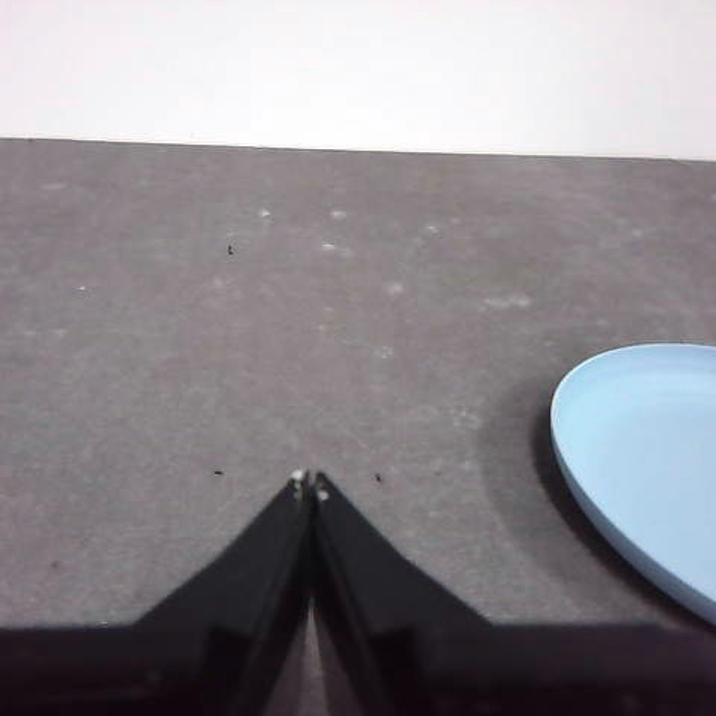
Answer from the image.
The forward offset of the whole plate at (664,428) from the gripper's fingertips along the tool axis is 20 cm.
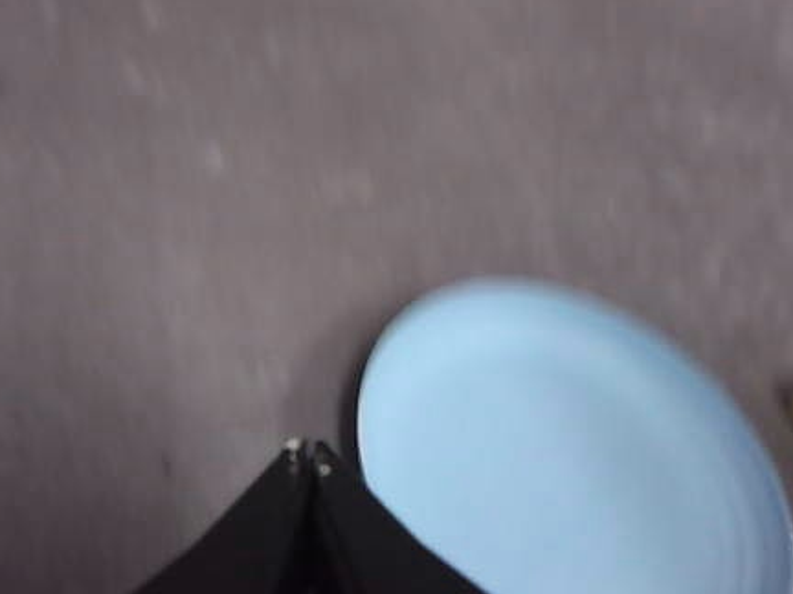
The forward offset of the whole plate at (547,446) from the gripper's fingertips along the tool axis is 23 cm.
